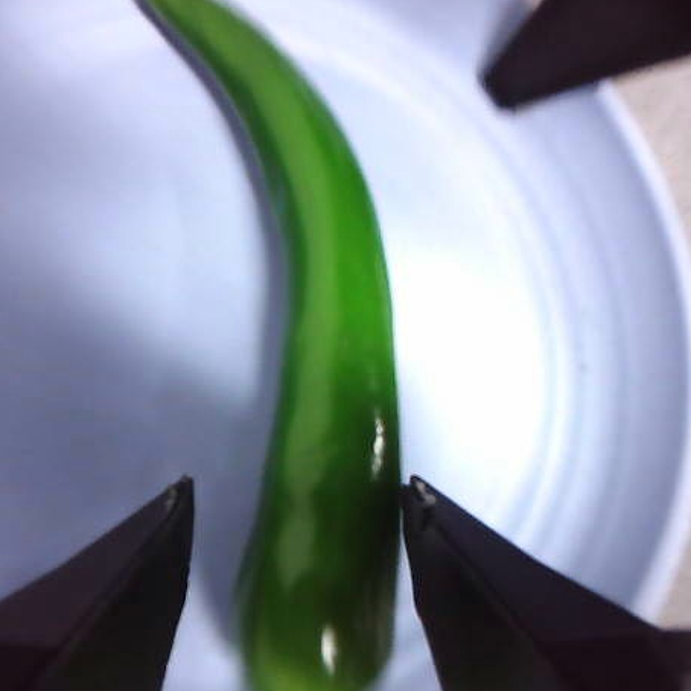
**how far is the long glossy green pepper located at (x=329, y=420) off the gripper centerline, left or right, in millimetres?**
right 7 millimeters

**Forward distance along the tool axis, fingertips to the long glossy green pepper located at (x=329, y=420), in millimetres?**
approx. 33 millimeters

